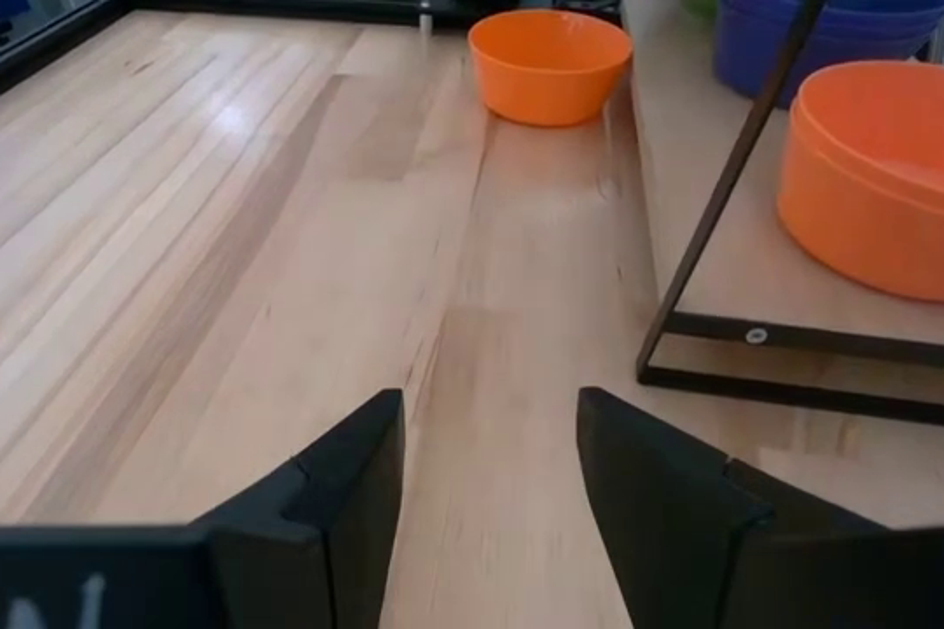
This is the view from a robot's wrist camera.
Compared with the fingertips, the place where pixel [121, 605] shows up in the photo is lower.
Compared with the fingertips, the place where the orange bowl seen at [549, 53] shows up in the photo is higher.
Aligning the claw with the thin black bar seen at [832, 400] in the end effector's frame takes 16.2 cm to the right and 6.3 cm down.
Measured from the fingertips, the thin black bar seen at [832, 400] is 21.4 cm away.
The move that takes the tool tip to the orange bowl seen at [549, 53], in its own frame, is 7.4 cm to the right, 10.3 cm up and 40.3 cm forward.
